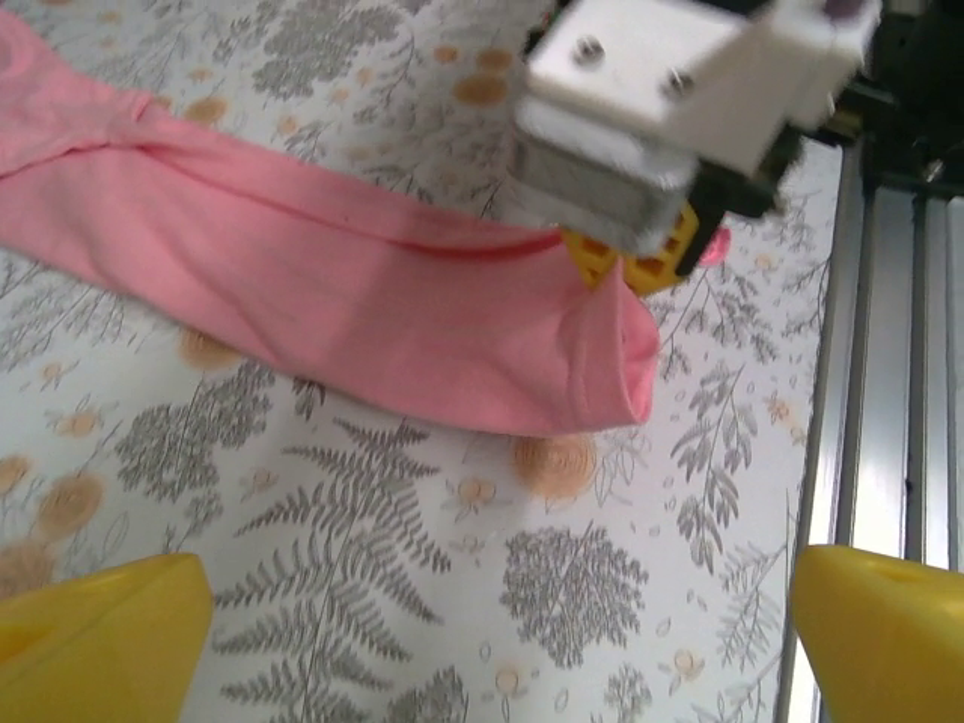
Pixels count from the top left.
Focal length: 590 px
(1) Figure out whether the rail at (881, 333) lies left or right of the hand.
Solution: right
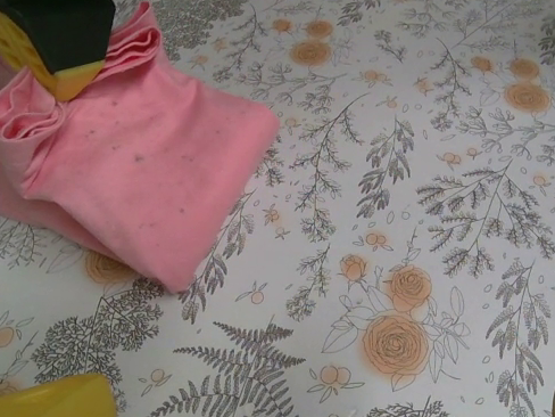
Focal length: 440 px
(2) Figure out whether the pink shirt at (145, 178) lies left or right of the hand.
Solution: left
